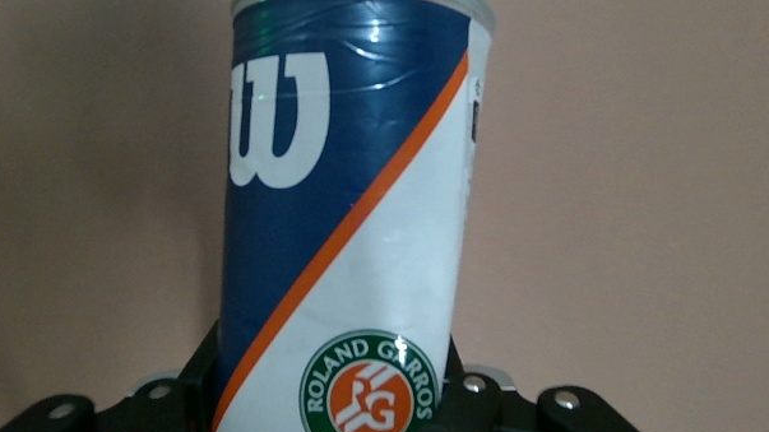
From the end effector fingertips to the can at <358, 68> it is 0.10 m.
